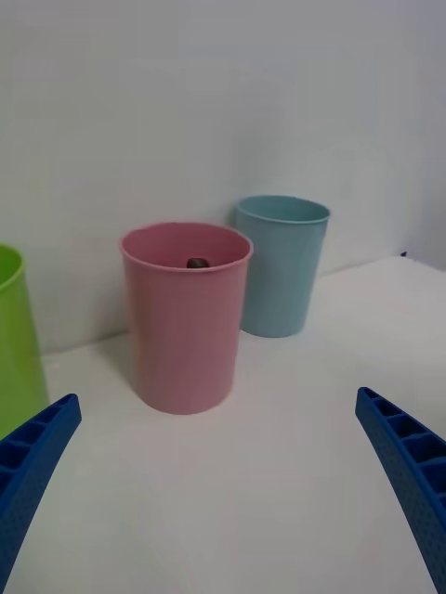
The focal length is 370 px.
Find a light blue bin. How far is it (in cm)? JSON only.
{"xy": [287, 242], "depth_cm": 57.8}
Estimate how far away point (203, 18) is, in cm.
49.6
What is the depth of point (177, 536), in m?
0.36
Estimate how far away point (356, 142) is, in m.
0.75
